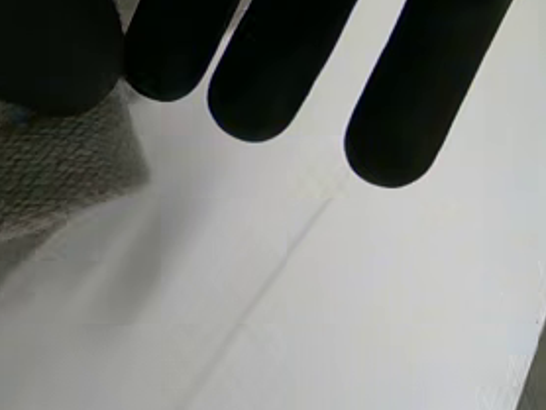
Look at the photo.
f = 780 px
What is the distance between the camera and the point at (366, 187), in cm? 31.5 cm
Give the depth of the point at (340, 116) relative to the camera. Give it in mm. 314 mm
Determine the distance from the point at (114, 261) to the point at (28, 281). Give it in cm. 2.9 cm
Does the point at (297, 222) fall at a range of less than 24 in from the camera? Yes
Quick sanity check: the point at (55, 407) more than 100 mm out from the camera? Yes
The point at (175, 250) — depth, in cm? 24.1 cm
